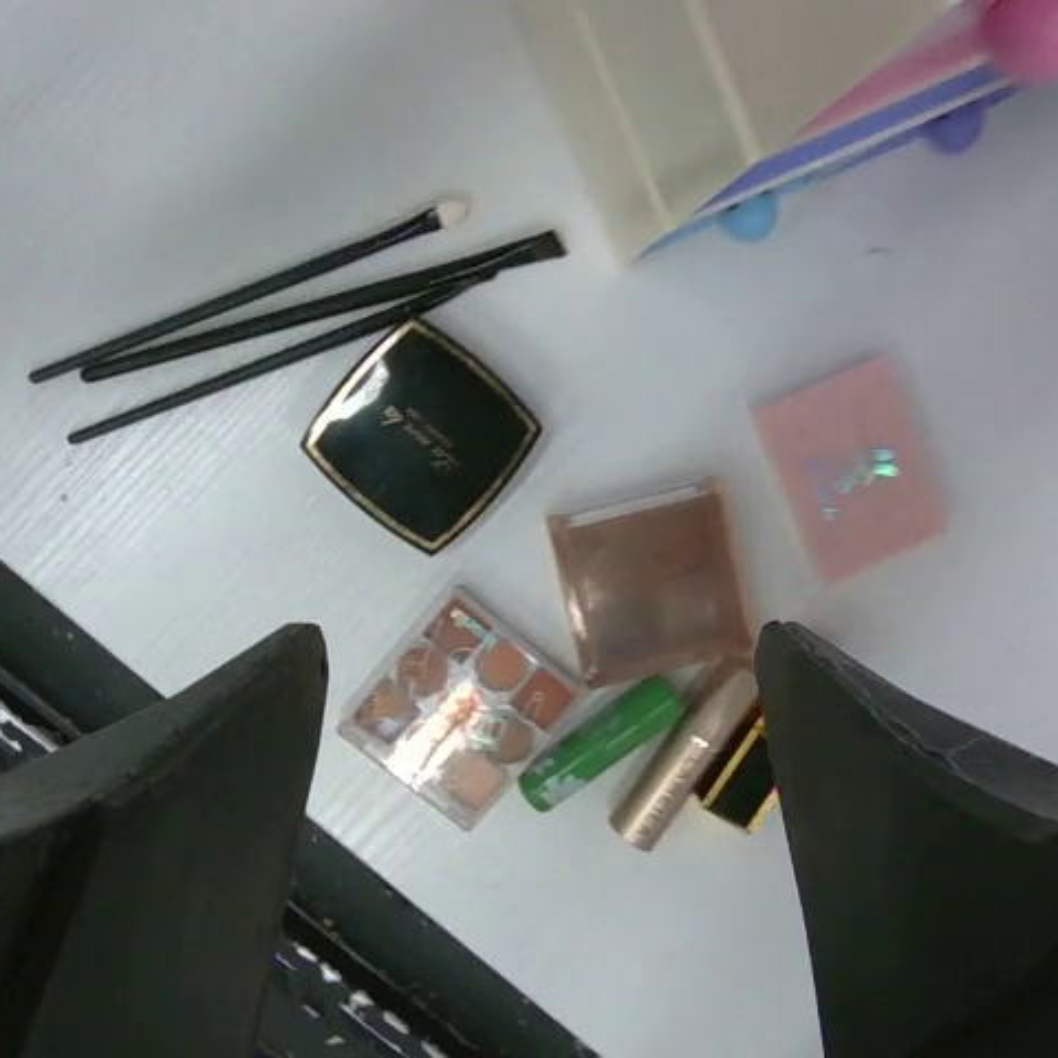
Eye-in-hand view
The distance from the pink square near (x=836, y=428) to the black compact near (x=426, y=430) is 151 millimeters.
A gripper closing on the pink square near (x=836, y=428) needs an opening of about 53 millimeters.
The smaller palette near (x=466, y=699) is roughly 66 millimeters across.
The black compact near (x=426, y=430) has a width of 66 millimeters.
